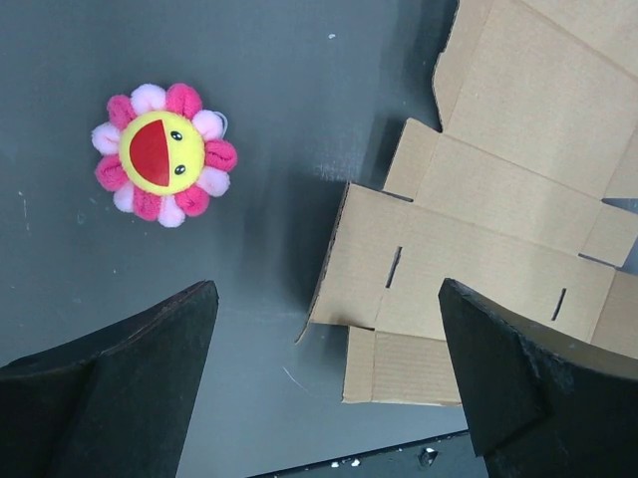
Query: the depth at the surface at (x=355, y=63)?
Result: around 228 mm
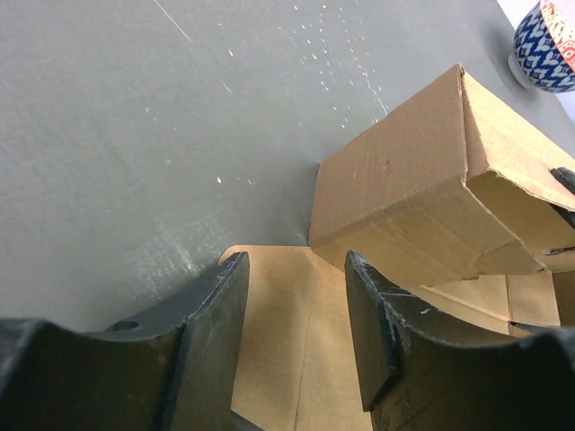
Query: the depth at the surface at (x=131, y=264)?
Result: around 132 mm
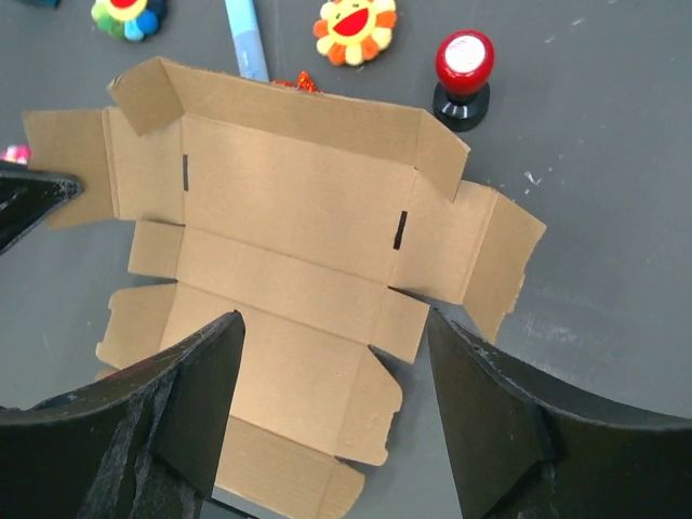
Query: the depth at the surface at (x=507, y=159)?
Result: around 315 mm
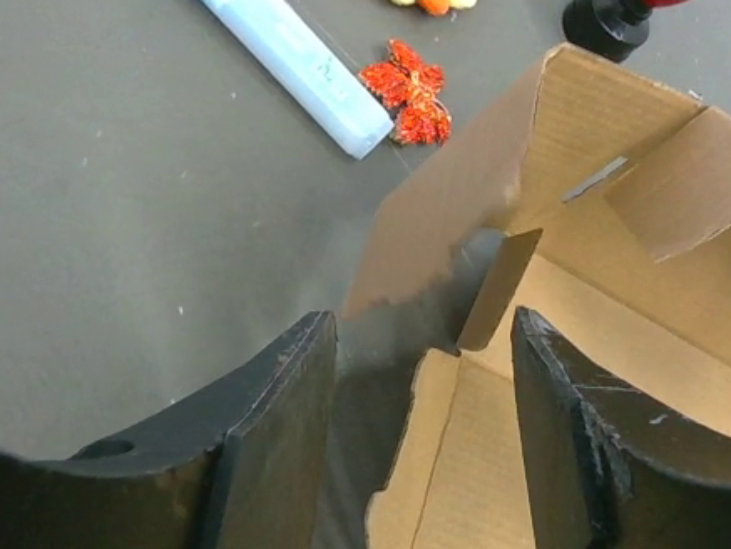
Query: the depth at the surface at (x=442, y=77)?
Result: around 274 mm
